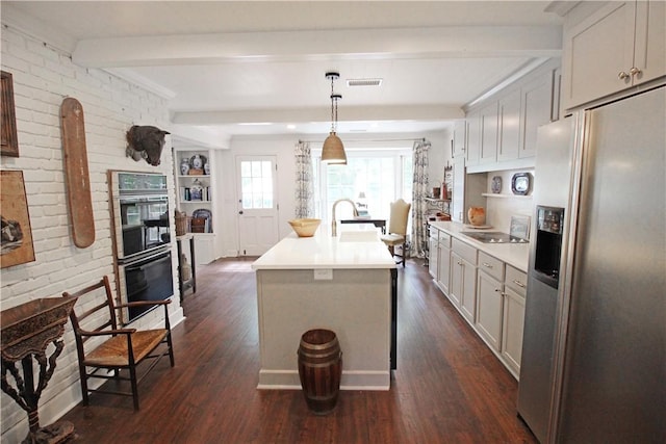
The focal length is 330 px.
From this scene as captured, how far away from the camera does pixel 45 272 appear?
2.03m

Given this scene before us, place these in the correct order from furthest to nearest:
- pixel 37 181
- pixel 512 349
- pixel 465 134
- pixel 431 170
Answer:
pixel 431 170 > pixel 465 134 > pixel 512 349 > pixel 37 181

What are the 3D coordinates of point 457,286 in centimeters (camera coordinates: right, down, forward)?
(137, 71, 362)

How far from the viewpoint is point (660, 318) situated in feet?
3.71

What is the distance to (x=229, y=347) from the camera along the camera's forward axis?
9.76 feet

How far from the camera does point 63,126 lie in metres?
2.13

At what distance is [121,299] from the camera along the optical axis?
2.66 m

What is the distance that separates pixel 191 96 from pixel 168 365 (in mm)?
2684

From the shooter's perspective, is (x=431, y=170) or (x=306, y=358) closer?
(x=306, y=358)

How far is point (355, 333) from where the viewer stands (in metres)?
2.36

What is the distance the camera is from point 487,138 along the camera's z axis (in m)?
3.54

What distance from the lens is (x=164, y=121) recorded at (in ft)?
11.1

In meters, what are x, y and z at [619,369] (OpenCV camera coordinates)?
(1.12, 0.58, 1.29)

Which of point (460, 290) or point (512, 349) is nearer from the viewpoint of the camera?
point (512, 349)

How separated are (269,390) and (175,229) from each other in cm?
227

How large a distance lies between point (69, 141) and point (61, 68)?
0.49 meters

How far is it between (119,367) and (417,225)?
508 cm

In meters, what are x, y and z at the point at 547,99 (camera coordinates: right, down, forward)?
(1.63, -0.93, 2.49)

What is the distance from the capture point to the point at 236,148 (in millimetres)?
6352

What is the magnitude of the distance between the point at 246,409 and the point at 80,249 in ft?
5.21

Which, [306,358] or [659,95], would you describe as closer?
[659,95]

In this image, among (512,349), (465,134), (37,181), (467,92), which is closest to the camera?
(37,181)

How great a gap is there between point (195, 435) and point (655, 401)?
2.19m
